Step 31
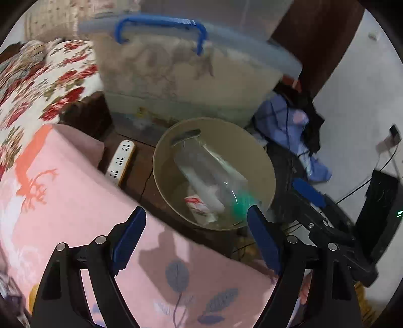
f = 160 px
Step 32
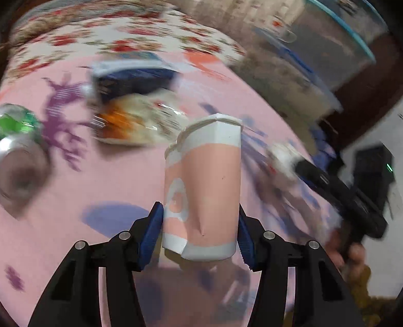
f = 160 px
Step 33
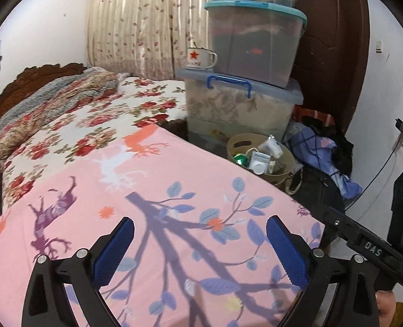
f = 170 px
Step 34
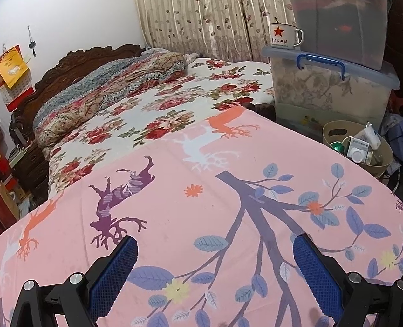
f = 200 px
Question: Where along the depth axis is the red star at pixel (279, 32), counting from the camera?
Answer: 48.9 cm.

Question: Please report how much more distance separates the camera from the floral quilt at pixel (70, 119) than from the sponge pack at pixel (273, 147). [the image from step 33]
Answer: 40.4 cm.

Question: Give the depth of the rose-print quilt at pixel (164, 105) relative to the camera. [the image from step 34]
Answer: 98.1 cm.

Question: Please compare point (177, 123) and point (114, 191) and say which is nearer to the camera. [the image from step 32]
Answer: Point (114, 191).

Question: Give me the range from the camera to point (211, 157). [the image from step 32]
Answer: 8.3 cm.

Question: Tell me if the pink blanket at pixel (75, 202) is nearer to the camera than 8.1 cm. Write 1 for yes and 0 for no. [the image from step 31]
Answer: 0

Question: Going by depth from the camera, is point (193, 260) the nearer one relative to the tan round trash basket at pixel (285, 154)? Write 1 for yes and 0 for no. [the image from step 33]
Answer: 1

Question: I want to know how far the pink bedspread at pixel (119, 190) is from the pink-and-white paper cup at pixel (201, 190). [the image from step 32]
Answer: 8.9 cm.

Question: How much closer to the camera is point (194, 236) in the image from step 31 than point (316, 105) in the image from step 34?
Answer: 15.8 cm.

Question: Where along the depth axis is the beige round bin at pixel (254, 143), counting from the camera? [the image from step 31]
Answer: 29.8 cm.

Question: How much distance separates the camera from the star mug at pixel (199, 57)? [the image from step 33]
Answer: 51.2 cm.

